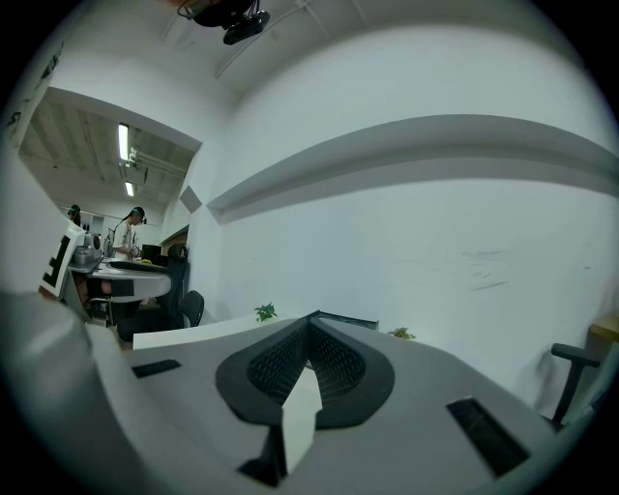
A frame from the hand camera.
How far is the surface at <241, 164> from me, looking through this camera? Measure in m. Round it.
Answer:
around 0.82 m
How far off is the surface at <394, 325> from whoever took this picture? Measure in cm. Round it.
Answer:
around 42 cm
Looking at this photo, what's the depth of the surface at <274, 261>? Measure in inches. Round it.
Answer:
around 30 in
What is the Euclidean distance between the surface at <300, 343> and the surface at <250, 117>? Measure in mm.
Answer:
around 1530 mm
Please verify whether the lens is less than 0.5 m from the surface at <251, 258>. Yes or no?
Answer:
no
